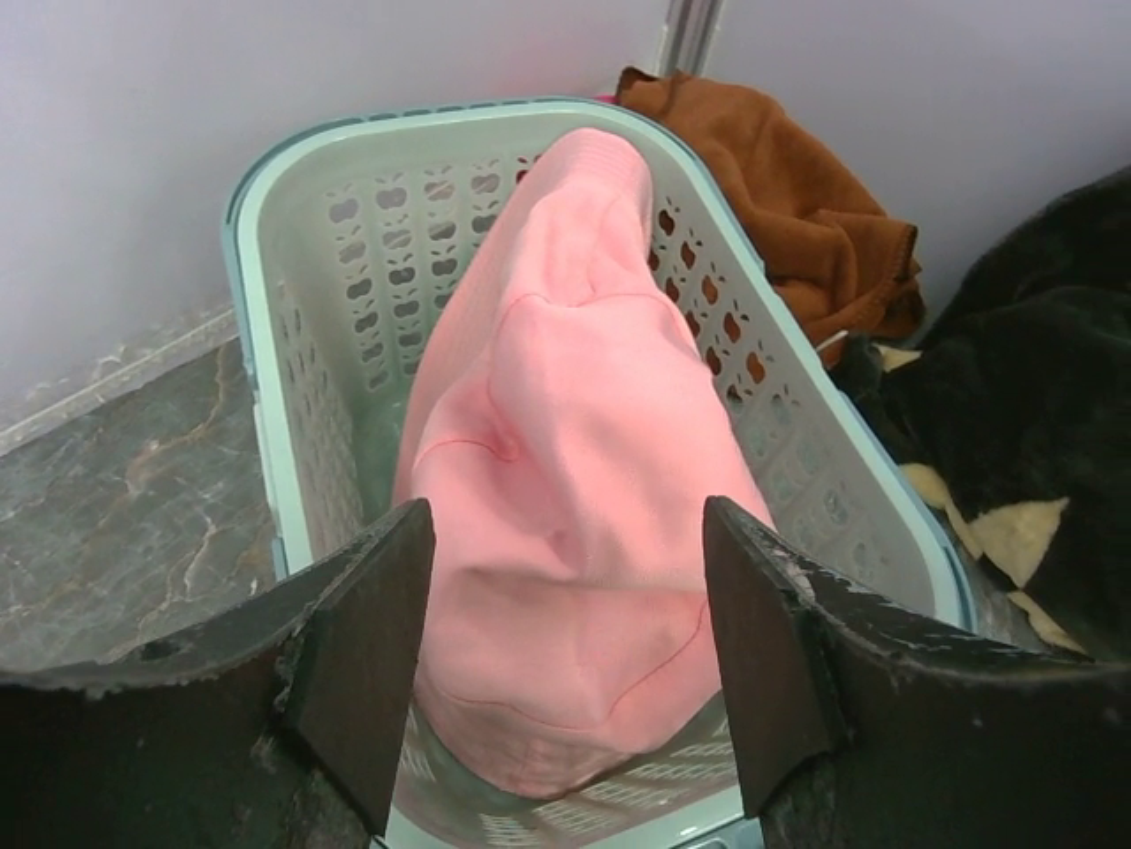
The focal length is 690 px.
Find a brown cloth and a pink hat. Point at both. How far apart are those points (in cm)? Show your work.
Brown cloth: at (842, 266), depth ≈ 46.6 cm
Pink hat: at (568, 446), depth ≈ 18.6 cm
Offset in the image plane ≈ 21.5 cm
Depth offset = 46.6 − 18.6 = 28.0 cm
Total distance = √(offset in the image plane² + depth offset²) = √(21.5² + 28.0²) = 35.3 cm
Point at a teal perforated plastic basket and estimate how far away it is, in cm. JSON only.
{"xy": [356, 225], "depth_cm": 31.1}
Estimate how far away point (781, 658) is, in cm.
9.1
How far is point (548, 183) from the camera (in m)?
0.275
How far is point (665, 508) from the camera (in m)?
0.189
